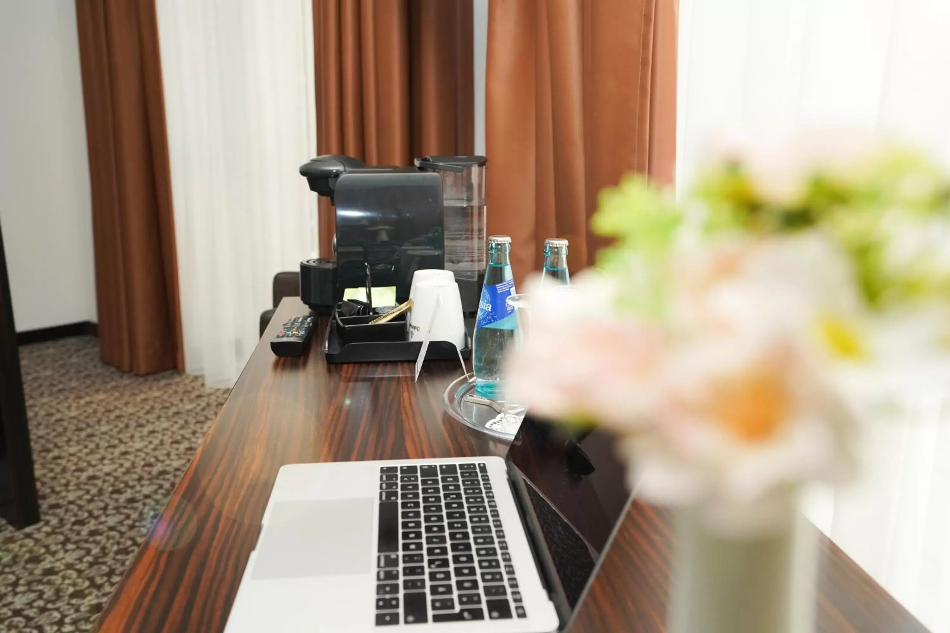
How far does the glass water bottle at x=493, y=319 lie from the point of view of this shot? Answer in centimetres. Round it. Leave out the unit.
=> 121
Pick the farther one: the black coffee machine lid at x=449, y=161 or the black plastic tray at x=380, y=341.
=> black coffee machine lid
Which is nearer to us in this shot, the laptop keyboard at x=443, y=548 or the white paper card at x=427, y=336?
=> laptop keyboard
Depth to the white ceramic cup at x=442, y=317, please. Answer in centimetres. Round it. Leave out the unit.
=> 136
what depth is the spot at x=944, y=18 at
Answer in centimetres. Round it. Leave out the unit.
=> 116
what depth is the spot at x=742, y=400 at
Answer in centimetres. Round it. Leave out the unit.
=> 61
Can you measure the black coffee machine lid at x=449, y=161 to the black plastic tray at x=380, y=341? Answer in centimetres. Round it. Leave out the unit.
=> 49
